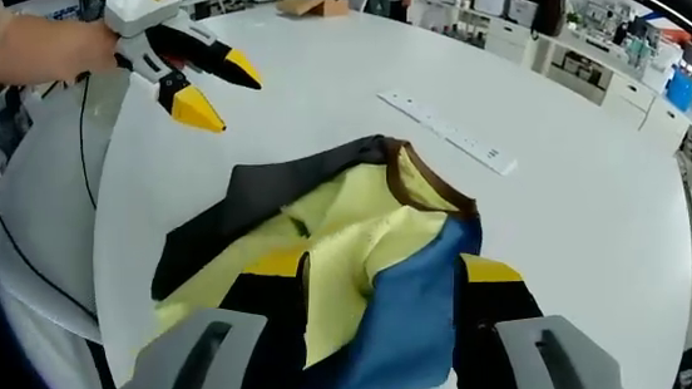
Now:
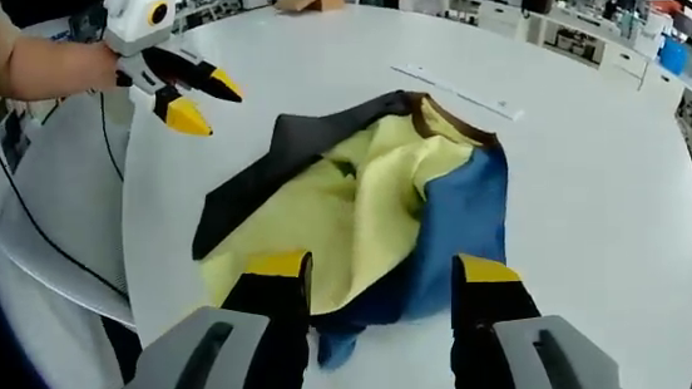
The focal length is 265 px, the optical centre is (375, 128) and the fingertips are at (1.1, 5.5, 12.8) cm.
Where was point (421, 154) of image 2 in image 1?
[380, 233]
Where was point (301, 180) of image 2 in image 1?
[256, 236]
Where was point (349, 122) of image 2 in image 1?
[315, 170]
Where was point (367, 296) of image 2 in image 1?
[304, 378]
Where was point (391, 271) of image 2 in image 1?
[327, 358]
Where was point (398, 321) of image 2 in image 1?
out of view
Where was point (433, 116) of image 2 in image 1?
[409, 170]
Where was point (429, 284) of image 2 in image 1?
[364, 375]
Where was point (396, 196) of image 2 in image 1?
[346, 276]
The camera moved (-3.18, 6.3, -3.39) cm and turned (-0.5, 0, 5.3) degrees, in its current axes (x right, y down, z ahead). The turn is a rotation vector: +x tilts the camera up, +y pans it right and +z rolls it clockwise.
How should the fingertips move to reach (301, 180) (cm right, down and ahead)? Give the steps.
In image 1: (256, 236)
Lens distortion: too large to triangulate
Depth: about 26.6 cm
Right of the camera: about -7.7 cm
Down from the camera: about 5.4 cm
From the fingertips = (right, down, depth) - fingertips = (-7.7, 5.4, 26.6) - (1.1, 5.5, 12.8) = (-8.8, -0.1, 13.8) cm
Between the fingers? no
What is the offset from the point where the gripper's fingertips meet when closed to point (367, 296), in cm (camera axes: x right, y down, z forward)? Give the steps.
In image 1: (304, 378)
Lens distortion: too large to triangulate
Depth: about 15.7 cm
Right of the camera: about -0.5 cm
Down from the camera: about 11.7 cm
From the fingertips = (right, down, depth) - fingertips = (-0.5, 11.7, 15.7) - (1.1, 5.5, 12.8) = (-1.6, 6.2, 2.9) cm
Between the fingers? no
